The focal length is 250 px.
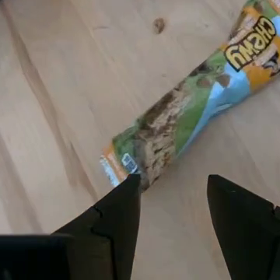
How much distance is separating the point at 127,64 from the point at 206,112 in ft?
0.22

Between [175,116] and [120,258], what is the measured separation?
0.241 feet

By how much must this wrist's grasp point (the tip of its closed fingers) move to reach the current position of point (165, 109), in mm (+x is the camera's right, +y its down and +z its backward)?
(-2, -34, -15)

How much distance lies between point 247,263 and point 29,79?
6.89 inches

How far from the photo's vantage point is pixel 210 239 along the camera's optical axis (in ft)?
0.46

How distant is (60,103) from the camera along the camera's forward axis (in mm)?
172

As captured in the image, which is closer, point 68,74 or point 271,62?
point 271,62

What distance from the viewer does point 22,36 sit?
18.5 cm

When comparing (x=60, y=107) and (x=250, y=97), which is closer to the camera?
(x=250, y=97)

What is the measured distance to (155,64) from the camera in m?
0.15

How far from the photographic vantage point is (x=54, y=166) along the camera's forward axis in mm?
171

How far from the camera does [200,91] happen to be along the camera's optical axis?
0.12 metres

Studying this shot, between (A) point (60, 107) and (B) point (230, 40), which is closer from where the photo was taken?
(B) point (230, 40)

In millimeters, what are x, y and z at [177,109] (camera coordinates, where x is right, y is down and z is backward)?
(19, -15, -121)

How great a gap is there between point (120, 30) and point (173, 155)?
0.09m

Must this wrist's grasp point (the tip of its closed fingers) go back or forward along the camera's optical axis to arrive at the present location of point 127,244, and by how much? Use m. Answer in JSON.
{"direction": "back", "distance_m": 0.033}

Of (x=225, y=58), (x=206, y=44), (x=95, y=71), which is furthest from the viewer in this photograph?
(x=95, y=71)

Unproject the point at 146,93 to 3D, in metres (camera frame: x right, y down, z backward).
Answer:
(0.004, -0.029, -0.155)

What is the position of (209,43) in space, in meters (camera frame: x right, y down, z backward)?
(0.041, -0.057, -0.145)

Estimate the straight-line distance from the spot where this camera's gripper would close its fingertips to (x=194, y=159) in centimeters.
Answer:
4.0

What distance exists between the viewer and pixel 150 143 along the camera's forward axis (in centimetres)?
12.5

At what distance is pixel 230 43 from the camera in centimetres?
12.0

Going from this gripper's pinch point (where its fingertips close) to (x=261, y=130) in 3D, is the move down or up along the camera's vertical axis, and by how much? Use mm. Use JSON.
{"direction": "up", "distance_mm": 24}

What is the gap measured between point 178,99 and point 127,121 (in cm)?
4.5

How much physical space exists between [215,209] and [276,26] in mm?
96

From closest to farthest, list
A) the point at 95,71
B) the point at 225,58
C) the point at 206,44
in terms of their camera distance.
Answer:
the point at 225,58 → the point at 206,44 → the point at 95,71

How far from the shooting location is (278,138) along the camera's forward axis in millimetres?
132
